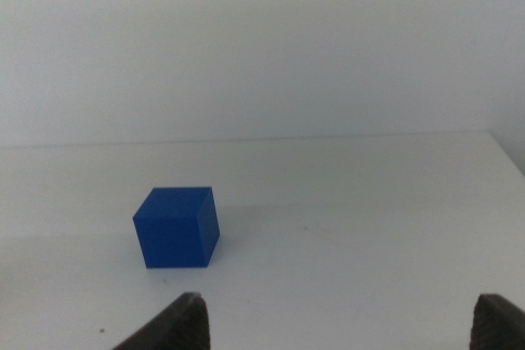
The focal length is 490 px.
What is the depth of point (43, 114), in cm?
64.2
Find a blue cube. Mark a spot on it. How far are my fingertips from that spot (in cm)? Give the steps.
Where the fingertips would meet: pixel (342, 324), depth: about 11.9 cm
Blue cube: pixel (176, 227), depth: about 39.1 cm
Ahead = object depth - fingertip depth = 39.1 - 11.9 = 27.2 cm
Right of the fingertips: about -11.7 cm
Down from the fingertips: about -0.5 cm
Total distance = sqrt(ahead^2 + right^2 + down^2) = sqrt(27.2^2 + (-11.7)^2 + (-0.5)^2) = 29.6 cm
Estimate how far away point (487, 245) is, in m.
0.424
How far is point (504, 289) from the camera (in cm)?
37.5
